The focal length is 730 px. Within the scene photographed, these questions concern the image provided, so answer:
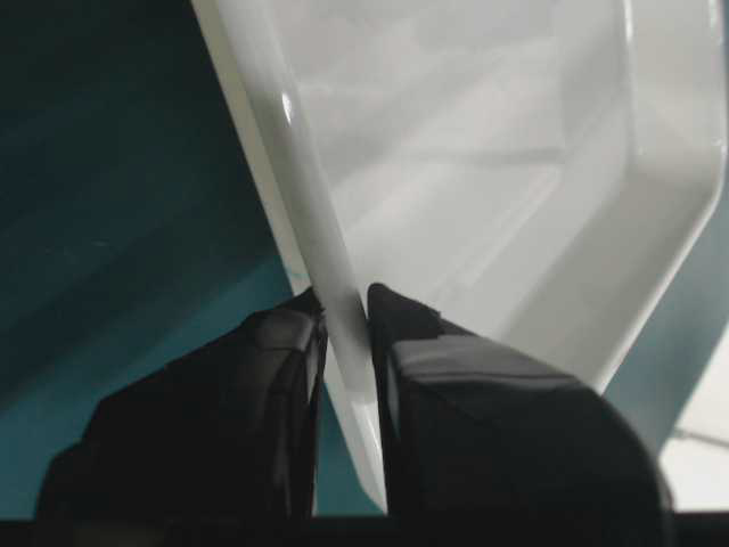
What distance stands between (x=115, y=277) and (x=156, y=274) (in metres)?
0.011

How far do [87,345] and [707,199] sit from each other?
29.9cm

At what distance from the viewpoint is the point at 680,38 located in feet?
1.079

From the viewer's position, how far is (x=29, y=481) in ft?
0.506

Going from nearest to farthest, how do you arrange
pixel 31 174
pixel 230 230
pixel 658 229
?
1. pixel 31 174
2. pixel 230 230
3. pixel 658 229

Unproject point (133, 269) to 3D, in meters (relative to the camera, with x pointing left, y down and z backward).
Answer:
(0.049, 0.000, -0.164)

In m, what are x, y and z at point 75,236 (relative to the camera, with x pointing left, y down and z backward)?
(0.058, -0.007, -0.153)

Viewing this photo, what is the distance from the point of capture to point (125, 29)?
15.4 cm

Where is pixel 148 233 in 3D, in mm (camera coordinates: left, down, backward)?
(46, -8, -166)

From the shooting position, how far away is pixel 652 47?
0.335 metres

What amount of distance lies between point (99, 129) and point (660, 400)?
1.373ft

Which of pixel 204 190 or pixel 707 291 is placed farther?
pixel 707 291

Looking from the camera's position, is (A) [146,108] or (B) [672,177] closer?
(A) [146,108]

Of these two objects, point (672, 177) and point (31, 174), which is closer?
point (31, 174)

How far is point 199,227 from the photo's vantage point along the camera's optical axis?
17.6cm

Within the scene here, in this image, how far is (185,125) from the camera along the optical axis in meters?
0.169

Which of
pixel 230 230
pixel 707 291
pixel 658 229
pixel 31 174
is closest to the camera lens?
pixel 31 174

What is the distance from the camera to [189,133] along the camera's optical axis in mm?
170

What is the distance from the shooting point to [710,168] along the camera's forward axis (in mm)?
353

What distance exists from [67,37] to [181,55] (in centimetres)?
2.7

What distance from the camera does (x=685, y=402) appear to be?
1.677ft

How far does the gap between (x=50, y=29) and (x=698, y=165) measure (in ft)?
1.030
